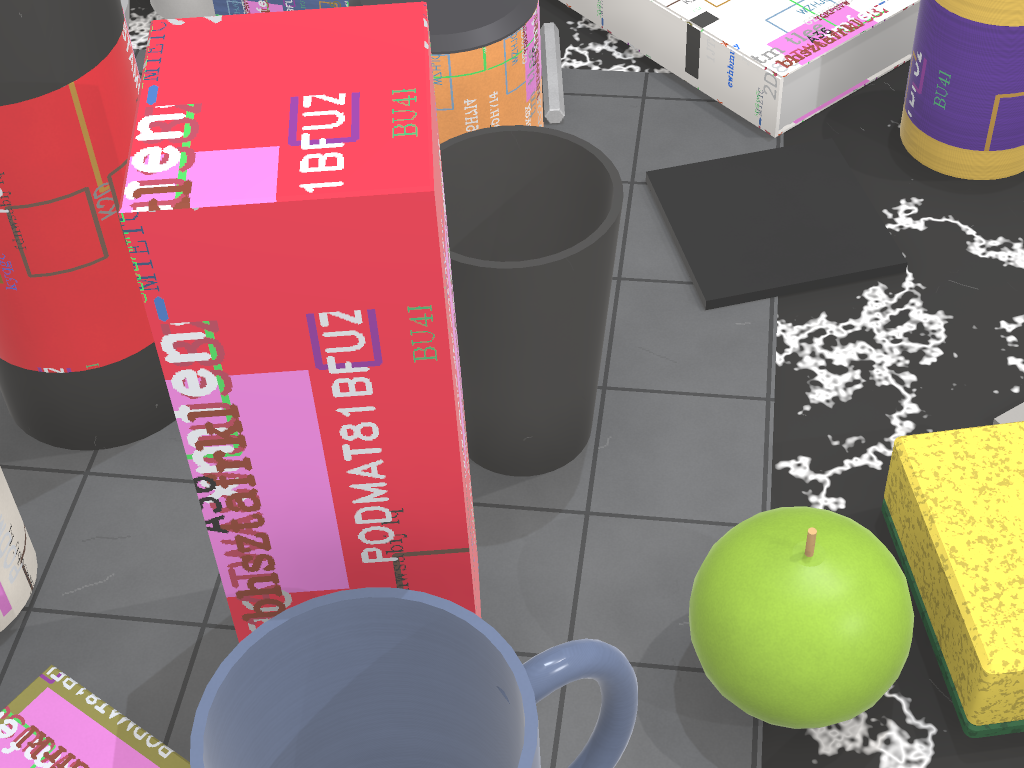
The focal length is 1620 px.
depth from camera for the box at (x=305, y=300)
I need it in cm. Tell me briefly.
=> About 35.6 cm from the camera.
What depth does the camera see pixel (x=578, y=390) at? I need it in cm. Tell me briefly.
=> It's roughly 53.9 cm from the lens.
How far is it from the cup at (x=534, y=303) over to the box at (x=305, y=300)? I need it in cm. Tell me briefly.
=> roughly 14.8 cm
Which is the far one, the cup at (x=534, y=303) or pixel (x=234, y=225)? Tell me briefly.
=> My answer is the cup at (x=534, y=303).
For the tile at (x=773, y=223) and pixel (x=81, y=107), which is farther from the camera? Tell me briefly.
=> I think the tile at (x=773, y=223).
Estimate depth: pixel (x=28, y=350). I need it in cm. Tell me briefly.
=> Its depth is about 54.7 cm.
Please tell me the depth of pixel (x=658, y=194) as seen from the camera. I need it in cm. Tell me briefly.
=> I'd estimate 66.0 cm.
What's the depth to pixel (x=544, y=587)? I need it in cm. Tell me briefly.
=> 53.1 cm, roughly.
